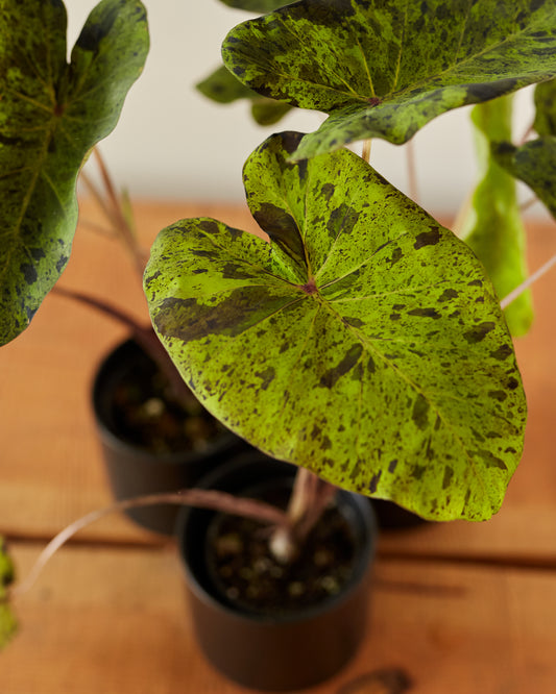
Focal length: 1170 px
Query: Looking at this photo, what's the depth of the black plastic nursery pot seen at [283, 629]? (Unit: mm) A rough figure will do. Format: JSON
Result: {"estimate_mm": 607}
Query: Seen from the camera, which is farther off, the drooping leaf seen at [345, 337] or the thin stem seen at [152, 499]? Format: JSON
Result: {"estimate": "thin stem"}
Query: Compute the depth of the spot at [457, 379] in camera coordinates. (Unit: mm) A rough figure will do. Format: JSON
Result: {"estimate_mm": 464}
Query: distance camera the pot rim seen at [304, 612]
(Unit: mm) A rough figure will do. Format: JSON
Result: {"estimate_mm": 614}
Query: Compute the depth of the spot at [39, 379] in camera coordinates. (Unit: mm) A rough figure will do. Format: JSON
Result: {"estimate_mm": 816}
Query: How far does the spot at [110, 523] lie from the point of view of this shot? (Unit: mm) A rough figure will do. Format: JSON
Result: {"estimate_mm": 745}
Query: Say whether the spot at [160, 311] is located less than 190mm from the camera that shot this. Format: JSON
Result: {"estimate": false}
